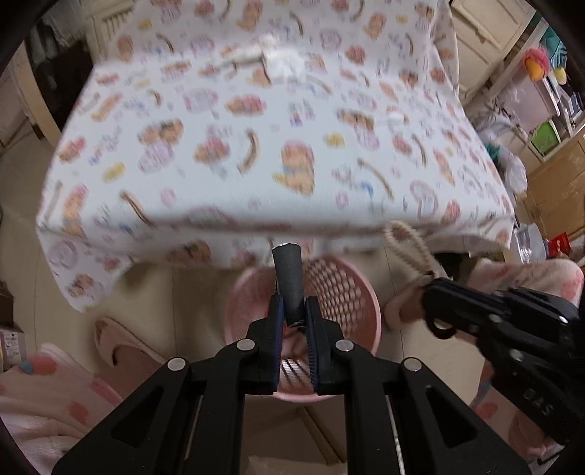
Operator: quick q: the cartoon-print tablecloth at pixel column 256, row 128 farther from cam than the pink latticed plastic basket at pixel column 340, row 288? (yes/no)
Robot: No.
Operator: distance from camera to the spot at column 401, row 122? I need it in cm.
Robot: 19.9 centimetres.
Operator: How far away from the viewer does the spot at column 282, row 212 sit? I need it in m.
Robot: 0.137 metres.
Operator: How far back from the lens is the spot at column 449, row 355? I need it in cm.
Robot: 55.5 centimetres.
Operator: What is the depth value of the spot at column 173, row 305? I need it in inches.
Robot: 18.5 inches.
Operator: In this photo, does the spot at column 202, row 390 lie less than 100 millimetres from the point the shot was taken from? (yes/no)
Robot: Yes.
